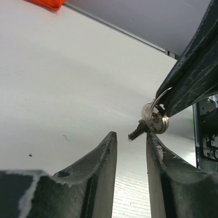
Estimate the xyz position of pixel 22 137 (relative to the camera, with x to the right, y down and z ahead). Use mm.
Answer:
(-147, 49, 357)

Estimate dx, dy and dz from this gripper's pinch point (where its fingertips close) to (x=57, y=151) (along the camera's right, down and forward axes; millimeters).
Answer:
(-107, 56, 217)

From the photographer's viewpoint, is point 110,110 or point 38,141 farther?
point 110,110

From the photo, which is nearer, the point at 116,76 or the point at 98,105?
the point at 98,105

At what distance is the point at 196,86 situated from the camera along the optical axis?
10.0 cm

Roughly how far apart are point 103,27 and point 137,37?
0.124 meters

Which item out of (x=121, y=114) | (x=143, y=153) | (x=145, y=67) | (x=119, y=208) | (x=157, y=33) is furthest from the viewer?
(x=157, y=33)

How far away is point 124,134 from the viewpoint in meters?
0.426

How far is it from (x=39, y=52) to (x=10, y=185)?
18.32 inches

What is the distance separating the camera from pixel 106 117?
0.432m

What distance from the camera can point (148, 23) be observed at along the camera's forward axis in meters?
0.643

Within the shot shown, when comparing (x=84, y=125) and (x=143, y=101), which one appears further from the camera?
(x=143, y=101)

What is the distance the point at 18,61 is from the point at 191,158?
1.456 ft

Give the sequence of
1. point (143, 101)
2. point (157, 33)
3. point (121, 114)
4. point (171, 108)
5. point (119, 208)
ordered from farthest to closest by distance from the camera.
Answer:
point (157, 33) > point (143, 101) > point (121, 114) > point (119, 208) > point (171, 108)

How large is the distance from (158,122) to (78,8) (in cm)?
58.3

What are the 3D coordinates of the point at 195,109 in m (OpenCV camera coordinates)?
(0.250, 0.002, 0.539)

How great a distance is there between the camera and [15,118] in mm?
370

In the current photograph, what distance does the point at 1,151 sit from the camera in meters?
0.337

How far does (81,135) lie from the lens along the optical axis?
39.4 cm

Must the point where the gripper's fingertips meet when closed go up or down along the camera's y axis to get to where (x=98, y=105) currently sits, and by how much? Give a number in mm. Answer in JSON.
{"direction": "up", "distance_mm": 28}

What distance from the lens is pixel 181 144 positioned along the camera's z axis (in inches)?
18.33

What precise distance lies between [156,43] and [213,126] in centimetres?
37.1

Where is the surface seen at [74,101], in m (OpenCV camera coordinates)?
(-0.070, -0.015, 0.425)

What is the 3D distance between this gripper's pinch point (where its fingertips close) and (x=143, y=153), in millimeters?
287

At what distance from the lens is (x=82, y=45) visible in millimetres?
513

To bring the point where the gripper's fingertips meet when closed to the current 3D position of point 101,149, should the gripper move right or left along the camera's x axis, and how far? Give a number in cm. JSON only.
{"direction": "left", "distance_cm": 2.1}

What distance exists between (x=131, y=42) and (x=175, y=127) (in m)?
0.286
